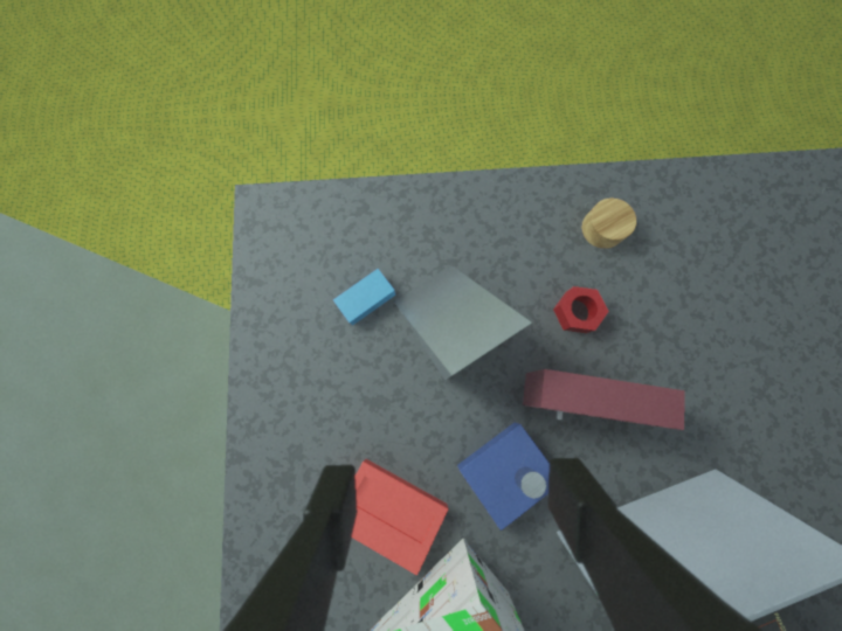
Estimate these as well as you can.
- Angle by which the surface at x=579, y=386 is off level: 0°
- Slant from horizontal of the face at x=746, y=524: 70°
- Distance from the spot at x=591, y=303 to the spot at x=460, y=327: 145 mm
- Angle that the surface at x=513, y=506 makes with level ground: 0°
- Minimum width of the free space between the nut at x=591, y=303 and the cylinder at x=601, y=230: 51 mm
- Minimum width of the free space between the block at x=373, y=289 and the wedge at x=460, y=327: 4 mm
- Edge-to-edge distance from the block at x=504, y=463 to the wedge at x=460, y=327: 67 mm
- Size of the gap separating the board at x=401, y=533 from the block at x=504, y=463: 26 mm
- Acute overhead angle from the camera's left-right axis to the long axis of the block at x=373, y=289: 37°
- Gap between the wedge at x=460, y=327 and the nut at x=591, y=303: 57 mm
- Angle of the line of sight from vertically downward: 11°
